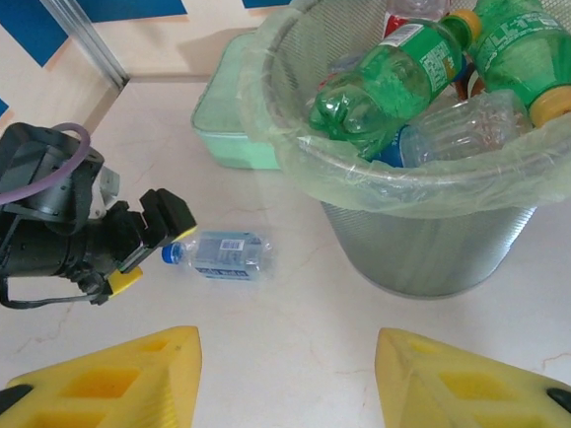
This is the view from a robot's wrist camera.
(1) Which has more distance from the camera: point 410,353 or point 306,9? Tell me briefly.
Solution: Point 306,9 is the more distant one.
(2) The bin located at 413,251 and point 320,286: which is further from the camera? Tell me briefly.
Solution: Point 320,286 is further.
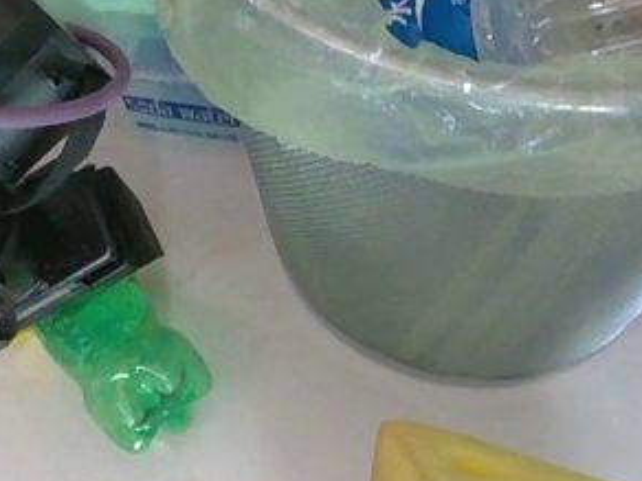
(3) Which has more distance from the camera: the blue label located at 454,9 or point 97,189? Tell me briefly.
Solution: Point 97,189 is the more distant one.
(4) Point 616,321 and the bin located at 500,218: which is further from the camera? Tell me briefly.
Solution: Point 616,321 is further.
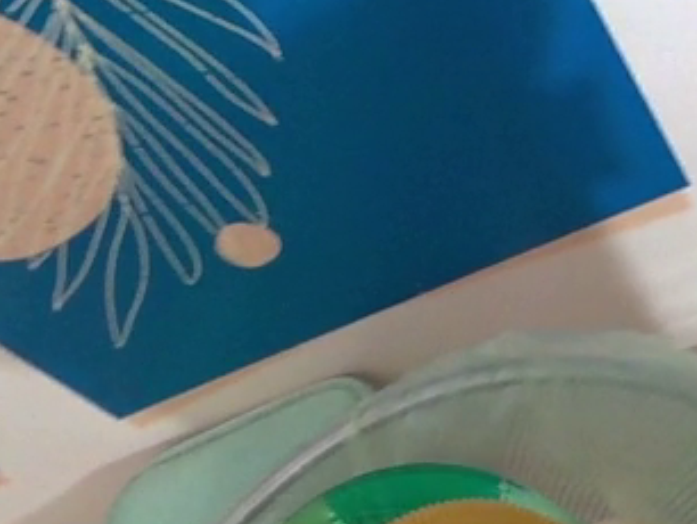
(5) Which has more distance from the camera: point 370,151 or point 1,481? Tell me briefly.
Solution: Point 1,481 is the more distant one.
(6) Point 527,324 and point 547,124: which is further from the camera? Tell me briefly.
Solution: Point 527,324 is further.
